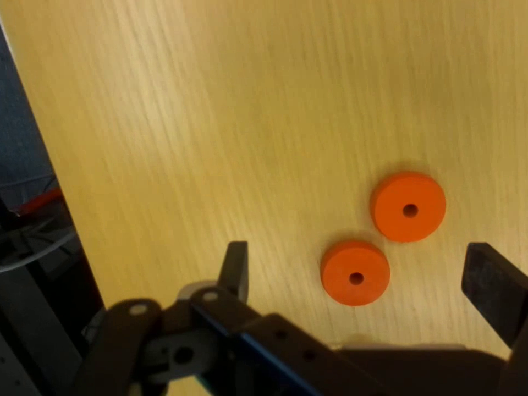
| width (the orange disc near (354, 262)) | 0.036 m |
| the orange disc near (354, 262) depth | 0.212 m |
